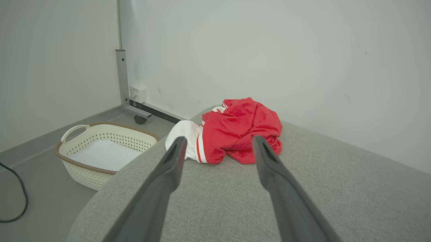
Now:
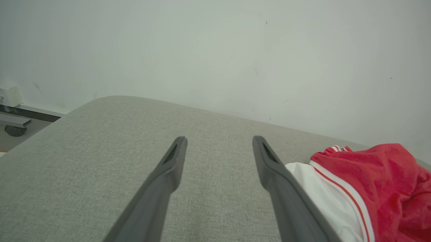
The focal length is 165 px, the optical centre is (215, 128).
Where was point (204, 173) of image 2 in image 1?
[315, 172]
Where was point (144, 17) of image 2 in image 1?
[252, 45]
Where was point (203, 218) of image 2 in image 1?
[321, 201]
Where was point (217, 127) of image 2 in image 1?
[316, 141]
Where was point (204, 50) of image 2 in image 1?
[299, 73]
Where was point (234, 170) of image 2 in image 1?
[340, 176]
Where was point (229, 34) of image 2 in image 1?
[327, 60]
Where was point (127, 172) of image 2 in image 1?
hidden
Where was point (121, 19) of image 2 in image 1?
[233, 46]
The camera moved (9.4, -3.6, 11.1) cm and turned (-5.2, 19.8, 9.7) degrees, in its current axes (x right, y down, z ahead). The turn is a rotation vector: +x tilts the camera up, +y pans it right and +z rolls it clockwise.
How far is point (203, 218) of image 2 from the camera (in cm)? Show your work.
In image 1: (321, 201)
Lens distortion: small
Without the rotation = (321, 201) rotated by (5.2, -19.8, -9.7) degrees = (259, 164)
Shift in x = 259 − 203 = 56 px
Pixels from centre = 259 − 215 = 44 px
Depth = (focal length × move right − pixels from centre × move ahead) ÷ shift = (165 × 9.4 − 44 × 11.1) ÷ 56 = (1551 − 488.4) ÷ 56 = 1062.6 ÷ 56 = 19.0 cm
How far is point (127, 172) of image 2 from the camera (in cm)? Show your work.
In image 1: hidden, so can't triangulate
Estimated depth ≈ 21.2 cm
